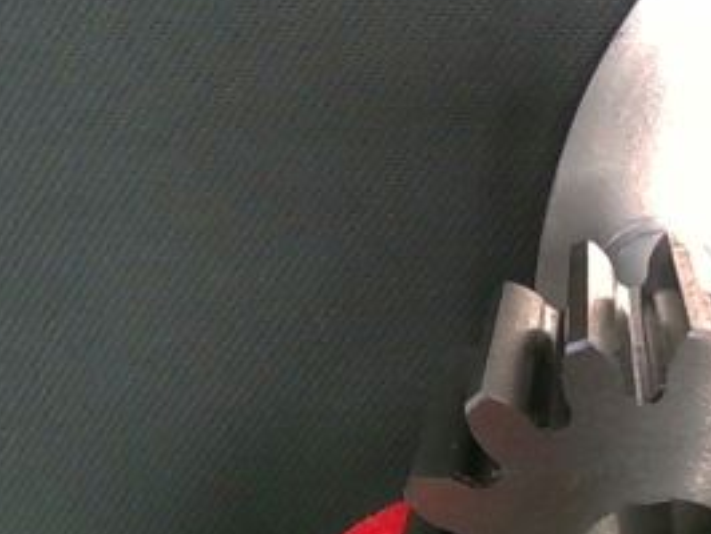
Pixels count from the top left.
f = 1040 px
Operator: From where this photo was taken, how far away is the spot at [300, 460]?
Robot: Roughly 5.7 inches from the viewpoint.
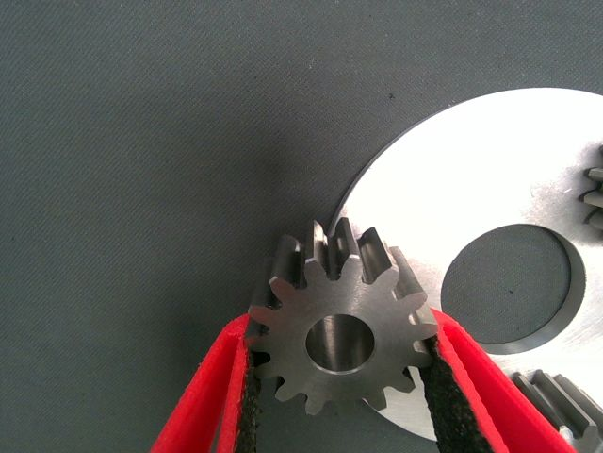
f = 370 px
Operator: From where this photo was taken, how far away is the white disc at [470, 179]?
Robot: Roughly 4.7 inches from the viewpoint.
